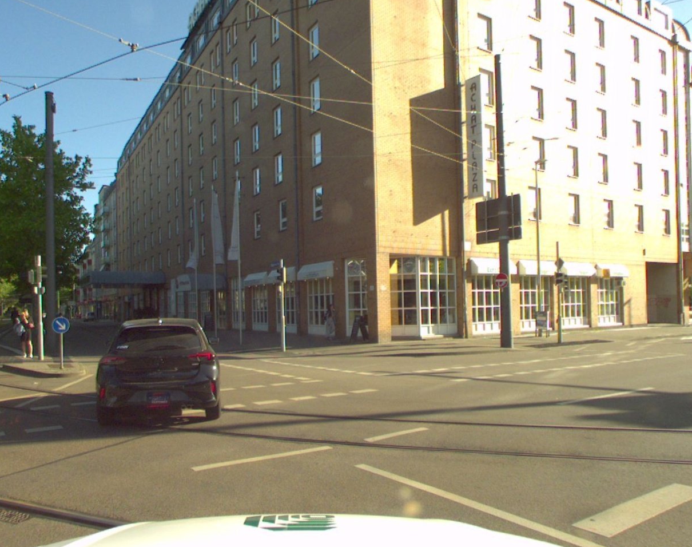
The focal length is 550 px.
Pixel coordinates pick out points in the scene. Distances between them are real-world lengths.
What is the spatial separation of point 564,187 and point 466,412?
92.7 feet

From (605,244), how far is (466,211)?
12.8m

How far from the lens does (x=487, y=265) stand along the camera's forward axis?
2811 centimetres

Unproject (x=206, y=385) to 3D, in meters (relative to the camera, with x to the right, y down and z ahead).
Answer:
(-1.84, 1.44, 6.98)

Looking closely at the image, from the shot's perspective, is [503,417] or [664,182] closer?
[503,417]

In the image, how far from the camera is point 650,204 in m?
39.8

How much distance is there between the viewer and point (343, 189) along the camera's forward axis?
87.0ft

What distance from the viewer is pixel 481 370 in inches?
556

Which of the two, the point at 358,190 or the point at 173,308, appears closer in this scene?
the point at 358,190

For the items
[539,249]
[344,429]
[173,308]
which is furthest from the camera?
[173,308]

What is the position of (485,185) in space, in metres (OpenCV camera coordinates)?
(6.32, -4.00, 27.29)

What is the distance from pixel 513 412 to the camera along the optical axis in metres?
8.13

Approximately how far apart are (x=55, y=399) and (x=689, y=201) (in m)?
46.1

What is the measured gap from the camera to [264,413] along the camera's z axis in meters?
8.18

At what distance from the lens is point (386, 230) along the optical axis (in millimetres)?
24712

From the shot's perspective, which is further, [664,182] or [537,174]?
[664,182]

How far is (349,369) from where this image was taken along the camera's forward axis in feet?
48.9

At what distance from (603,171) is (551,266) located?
897 centimetres

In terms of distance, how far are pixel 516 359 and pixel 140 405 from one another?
13326 millimetres

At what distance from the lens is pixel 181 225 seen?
50846mm

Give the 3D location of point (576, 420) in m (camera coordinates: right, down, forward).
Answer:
(2.93, 1.90, 7.51)

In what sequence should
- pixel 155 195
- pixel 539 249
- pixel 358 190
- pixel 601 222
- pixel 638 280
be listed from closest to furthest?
pixel 358 190 → pixel 539 249 → pixel 601 222 → pixel 638 280 → pixel 155 195

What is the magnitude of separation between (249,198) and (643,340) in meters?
23.2
